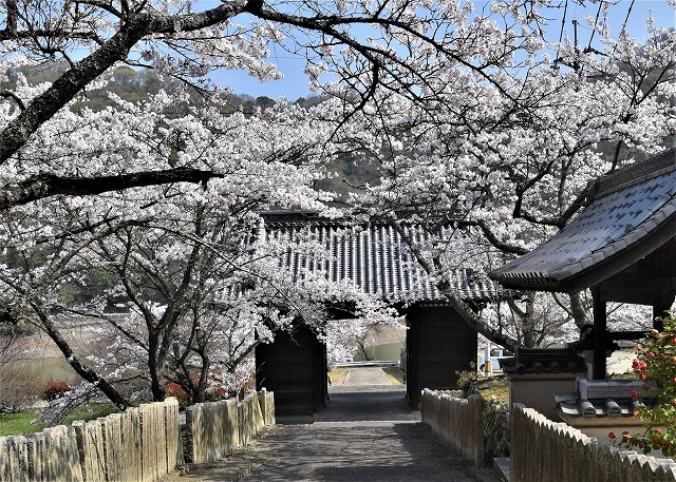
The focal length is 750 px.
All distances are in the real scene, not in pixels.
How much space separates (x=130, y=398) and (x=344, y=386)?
13528 millimetres

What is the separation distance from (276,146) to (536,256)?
4892mm

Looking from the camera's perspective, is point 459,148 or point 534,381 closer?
point 534,381

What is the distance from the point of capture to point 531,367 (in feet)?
25.5

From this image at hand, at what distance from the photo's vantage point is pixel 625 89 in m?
12.8

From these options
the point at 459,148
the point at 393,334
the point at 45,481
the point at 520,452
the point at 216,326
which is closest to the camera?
the point at 45,481

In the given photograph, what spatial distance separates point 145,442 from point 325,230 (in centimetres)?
1555

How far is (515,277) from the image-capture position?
7.92 meters

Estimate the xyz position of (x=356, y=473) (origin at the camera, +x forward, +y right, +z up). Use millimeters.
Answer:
(10961, 270, -3392)

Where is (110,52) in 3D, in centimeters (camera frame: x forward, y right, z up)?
(466, -141, 117)

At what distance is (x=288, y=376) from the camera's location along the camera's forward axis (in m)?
19.9

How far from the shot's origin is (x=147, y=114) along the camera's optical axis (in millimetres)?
11461

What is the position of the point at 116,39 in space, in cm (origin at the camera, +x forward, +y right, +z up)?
(467, -138, 126)

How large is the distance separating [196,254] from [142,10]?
6.18 metres

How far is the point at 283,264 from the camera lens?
20.9 m

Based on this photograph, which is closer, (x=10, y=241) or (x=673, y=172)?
(x=673, y=172)

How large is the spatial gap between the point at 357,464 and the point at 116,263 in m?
4.99

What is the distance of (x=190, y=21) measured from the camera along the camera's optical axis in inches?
197

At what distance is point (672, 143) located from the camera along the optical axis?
14.3m

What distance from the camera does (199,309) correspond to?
12.7 m

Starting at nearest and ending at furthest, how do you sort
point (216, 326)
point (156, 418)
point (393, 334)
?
1. point (156, 418)
2. point (216, 326)
3. point (393, 334)

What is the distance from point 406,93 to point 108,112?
20.8ft

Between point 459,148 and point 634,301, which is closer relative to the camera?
point 634,301
